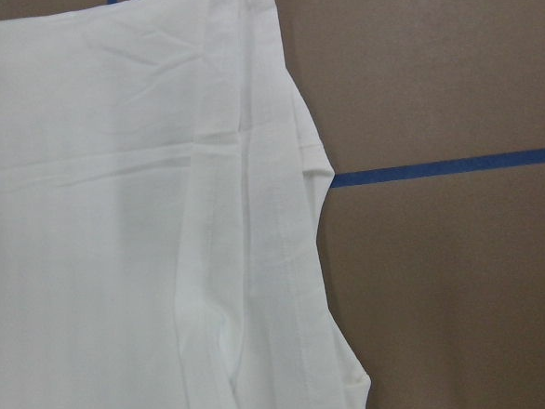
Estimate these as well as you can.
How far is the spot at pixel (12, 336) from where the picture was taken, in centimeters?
33.8
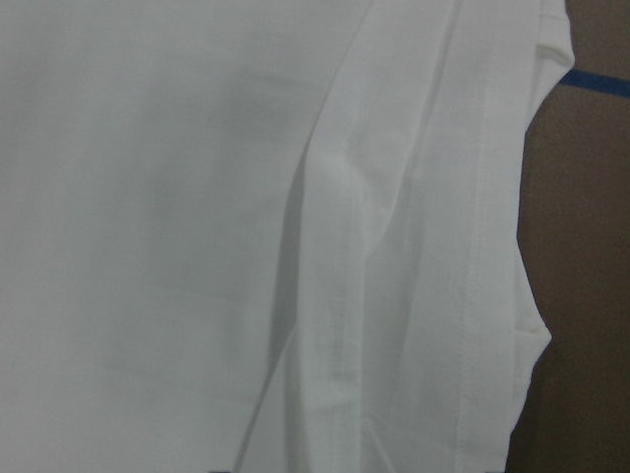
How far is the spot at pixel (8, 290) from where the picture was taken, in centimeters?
22.2
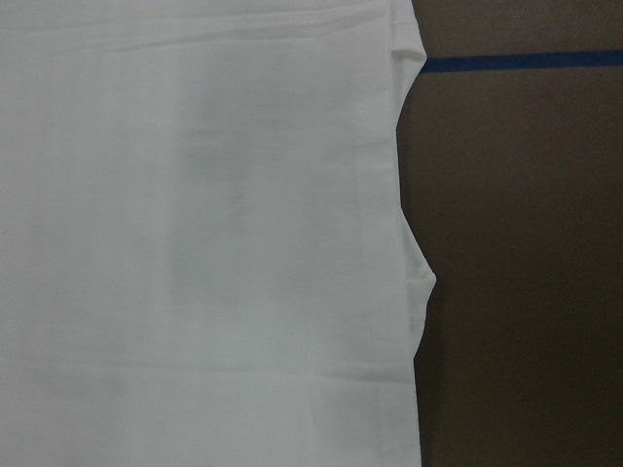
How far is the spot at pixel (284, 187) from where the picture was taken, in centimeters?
29.8
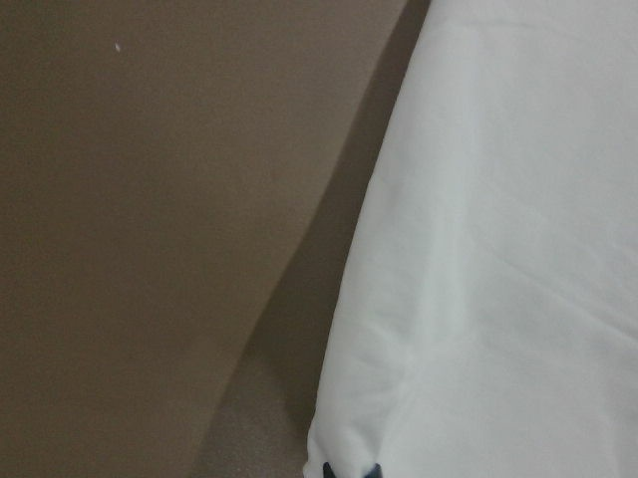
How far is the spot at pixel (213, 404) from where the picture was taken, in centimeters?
16.6
